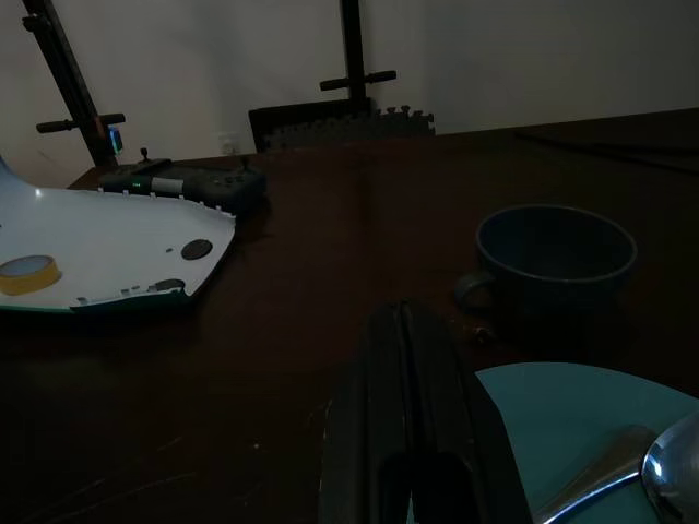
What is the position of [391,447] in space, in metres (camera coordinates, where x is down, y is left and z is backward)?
(0.028, -0.006, -0.066)

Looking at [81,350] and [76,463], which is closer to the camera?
[76,463]

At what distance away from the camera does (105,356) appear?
12.64 inches

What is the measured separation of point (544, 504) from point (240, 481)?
146 mm

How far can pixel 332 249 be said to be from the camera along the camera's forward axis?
1.369 feet

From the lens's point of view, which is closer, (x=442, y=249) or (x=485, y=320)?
(x=485, y=320)

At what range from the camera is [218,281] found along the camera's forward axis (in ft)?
1.280

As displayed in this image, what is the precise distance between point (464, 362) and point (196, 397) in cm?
24.1

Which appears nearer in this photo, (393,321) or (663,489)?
(393,321)

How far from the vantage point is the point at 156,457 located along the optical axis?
0.814 ft

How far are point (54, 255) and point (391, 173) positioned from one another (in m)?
0.367

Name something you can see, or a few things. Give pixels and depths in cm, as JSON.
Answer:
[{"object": "cup", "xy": [556, 255], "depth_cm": 32.0}]

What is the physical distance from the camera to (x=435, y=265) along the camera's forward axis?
0.378 meters

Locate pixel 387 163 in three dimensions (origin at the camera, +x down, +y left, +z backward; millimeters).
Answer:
(-120, -46, -576)

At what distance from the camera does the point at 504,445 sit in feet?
0.229

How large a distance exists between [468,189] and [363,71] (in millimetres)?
1014

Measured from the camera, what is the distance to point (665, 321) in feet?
0.968

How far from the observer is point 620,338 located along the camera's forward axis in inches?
11.26
